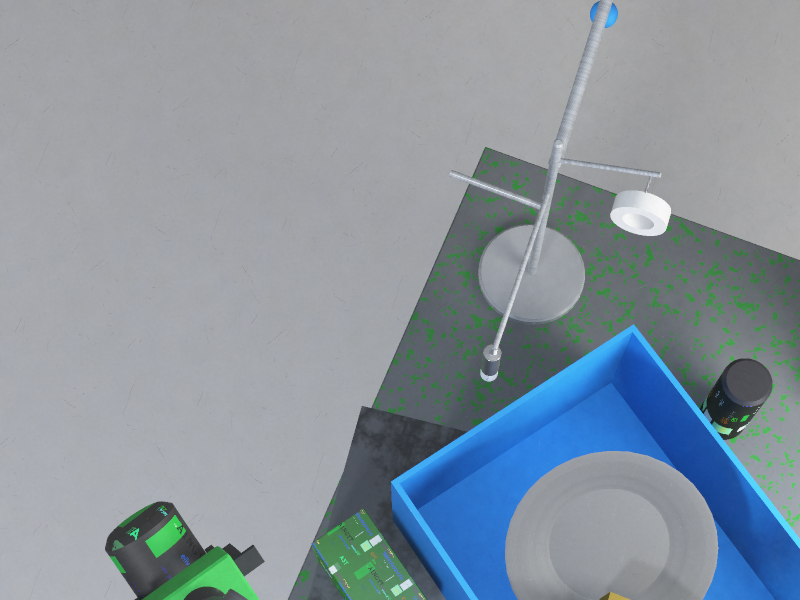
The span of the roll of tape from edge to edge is 0.06 metres.
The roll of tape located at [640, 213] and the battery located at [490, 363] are 0.21 metres apart.
